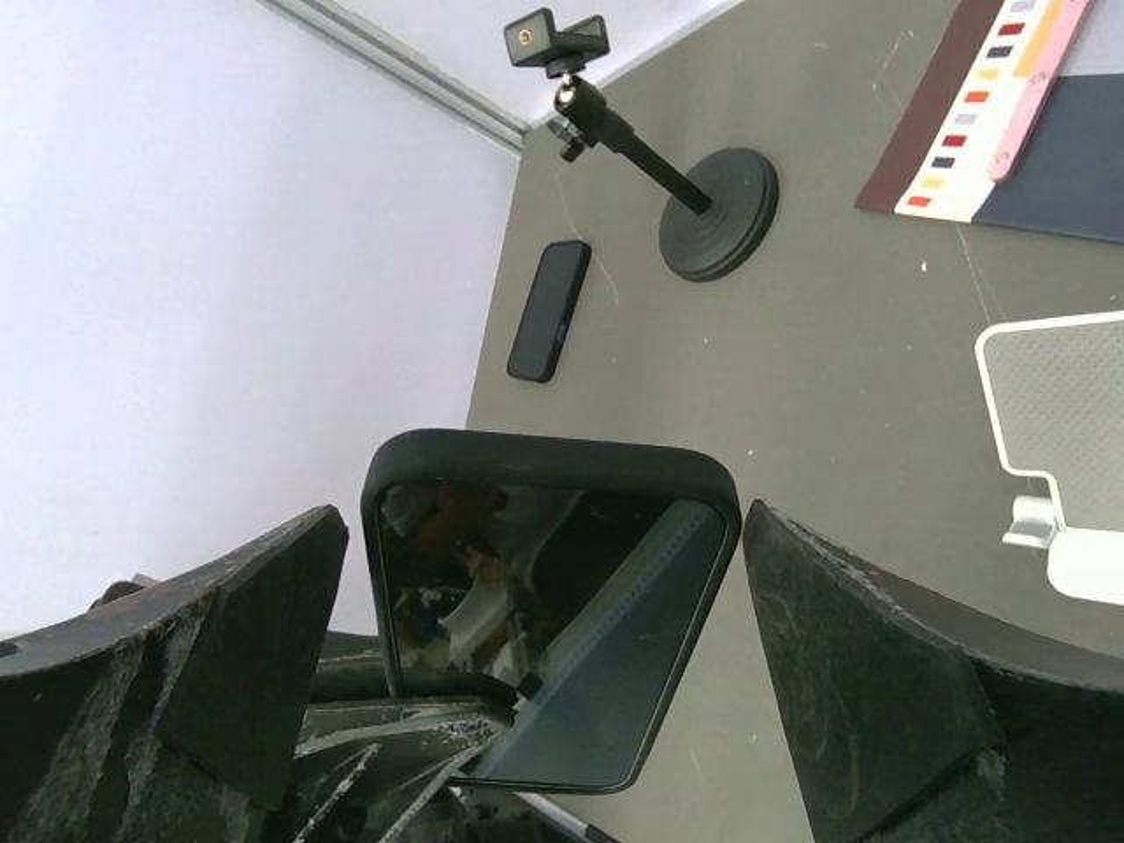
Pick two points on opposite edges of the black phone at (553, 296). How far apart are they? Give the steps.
Physical size ≈ 15.1 cm
Edges: (527, 379), (571, 240)
Size in pixels = √((571 − 527)² + (379 − 240)²) = 146 px
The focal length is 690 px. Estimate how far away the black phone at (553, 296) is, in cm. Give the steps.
Distance from the camera = focal length × physical size / size in pixels = 690 × 15.1 / 146 = 71.4 cm
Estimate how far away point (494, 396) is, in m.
0.777
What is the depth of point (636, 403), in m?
0.589
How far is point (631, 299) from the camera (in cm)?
62.9
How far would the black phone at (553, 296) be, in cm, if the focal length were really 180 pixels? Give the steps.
Distance from the camera = focal length × physical size / size in pixels = 180 × 15.1 / 146 = 18.6 cm
